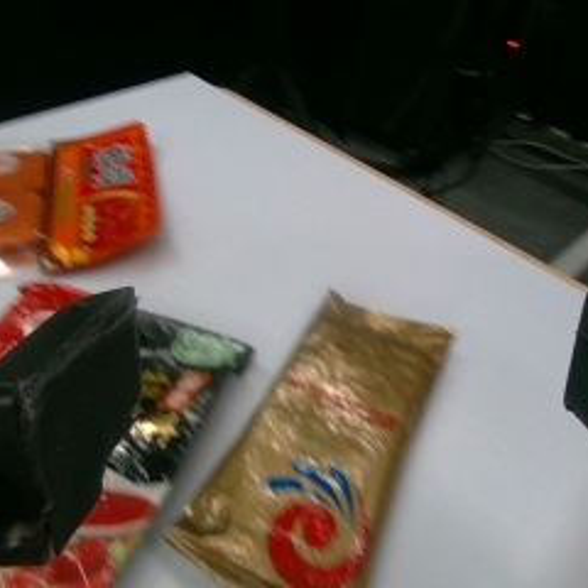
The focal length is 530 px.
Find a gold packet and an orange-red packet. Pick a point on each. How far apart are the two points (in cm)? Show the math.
Gold packet: pixel (278, 527), depth ≈ 24.7 cm
Orange-red packet: pixel (104, 211), depth ≈ 42.2 cm
Gap across the image ≈ 22.6 cm
Depth gap = 42.2 − 24.7 = 17.5 cm
Straight-line distance = √(gap across the image² + depth gap²) = √(22.6² + 17.5²) = 28.6 cm
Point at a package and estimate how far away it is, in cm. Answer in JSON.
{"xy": [192, 358], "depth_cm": 31.2}
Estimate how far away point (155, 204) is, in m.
0.43
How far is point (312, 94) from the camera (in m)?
1.61
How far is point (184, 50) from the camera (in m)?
1.45
